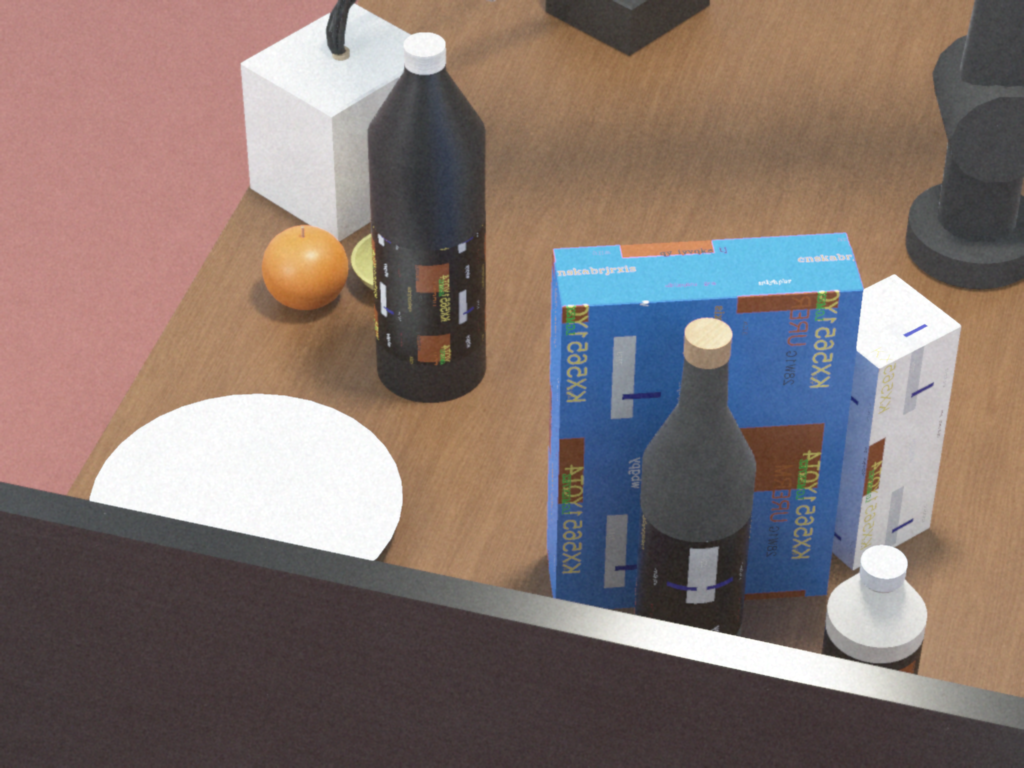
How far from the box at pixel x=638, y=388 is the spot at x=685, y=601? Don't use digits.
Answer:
Fifteen centimetres.
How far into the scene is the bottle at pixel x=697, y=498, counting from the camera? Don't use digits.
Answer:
One hundred seventy-two centimetres.
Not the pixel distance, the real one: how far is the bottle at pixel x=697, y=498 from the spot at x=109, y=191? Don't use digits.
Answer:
One hundred seventy centimetres.
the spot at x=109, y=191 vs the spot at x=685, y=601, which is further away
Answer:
The spot at x=109, y=191.
